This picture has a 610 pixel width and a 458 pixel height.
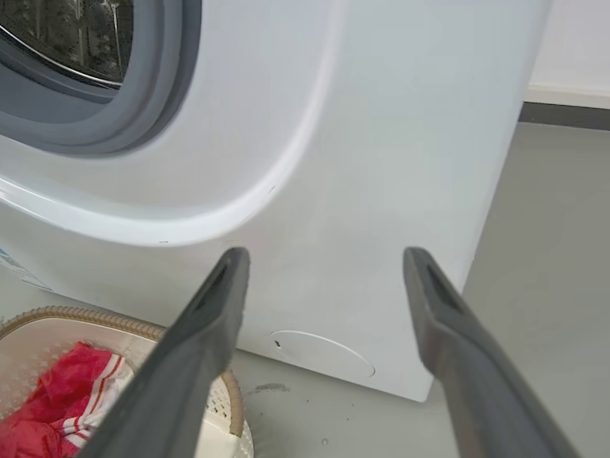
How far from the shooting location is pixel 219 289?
93 millimetres

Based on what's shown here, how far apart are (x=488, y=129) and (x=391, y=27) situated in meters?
0.056

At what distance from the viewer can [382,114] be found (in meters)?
0.165

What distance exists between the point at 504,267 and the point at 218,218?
1.459ft

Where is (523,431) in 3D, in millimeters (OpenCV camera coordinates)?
(35, 33, 60)

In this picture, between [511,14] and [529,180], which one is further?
[529,180]

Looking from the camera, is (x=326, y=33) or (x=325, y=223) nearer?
(x=326, y=33)

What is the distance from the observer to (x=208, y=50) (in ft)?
0.649

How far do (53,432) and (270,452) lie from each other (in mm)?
231

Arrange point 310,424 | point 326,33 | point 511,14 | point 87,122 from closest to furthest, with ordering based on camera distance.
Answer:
point 511,14
point 326,33
point 87,122
point 310,424

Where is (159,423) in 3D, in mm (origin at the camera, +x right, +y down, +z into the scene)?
(-23, 31, 62)

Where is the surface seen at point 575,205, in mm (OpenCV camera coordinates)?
(434, -38, 603)

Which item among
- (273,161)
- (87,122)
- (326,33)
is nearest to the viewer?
(326,33)

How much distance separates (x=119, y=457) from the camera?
0.056 m

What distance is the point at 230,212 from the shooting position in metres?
0.277

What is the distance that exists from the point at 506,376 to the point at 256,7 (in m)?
0.170

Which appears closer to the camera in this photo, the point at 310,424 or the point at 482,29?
the point at 482,29

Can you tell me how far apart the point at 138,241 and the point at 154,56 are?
184 mm

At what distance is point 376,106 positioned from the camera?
16.3 cm

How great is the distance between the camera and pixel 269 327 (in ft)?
1.298

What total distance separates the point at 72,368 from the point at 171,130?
35.2 centimetres

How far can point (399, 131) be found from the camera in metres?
0.168

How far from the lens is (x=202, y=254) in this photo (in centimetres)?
31.6
